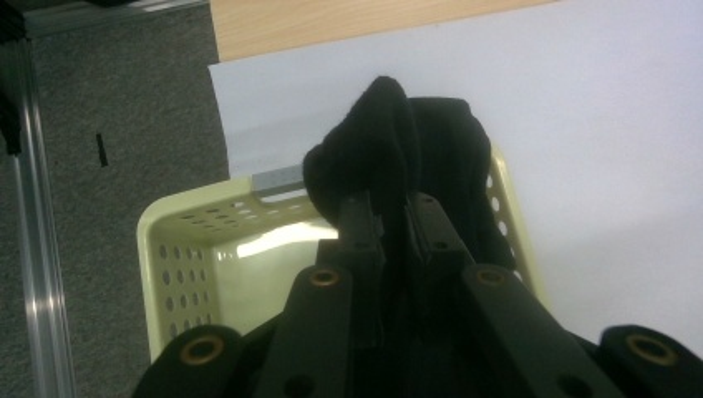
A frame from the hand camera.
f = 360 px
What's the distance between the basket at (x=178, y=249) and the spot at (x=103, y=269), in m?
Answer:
I get 0.964 m.
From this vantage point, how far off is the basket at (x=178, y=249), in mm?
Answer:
It's about 227 mm away.
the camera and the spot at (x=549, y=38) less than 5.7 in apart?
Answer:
No
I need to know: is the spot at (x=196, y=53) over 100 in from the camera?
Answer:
No
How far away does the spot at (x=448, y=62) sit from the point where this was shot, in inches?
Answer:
That's 12.2 in.
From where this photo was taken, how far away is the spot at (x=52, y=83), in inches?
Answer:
That's 42.4 in.
